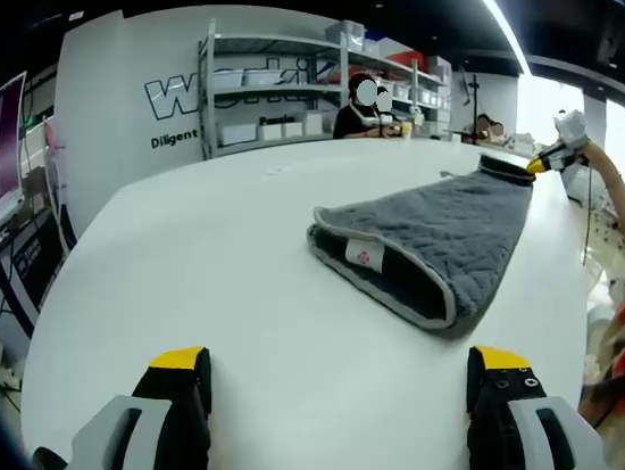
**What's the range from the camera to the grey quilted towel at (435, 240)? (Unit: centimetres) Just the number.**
18.4

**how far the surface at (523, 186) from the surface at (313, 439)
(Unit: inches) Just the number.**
24.2

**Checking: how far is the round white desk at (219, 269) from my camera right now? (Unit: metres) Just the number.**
0.201

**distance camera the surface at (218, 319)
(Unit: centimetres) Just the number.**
14.7

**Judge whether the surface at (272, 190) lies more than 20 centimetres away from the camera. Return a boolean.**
True

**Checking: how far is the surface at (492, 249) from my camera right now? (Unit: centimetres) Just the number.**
16.6

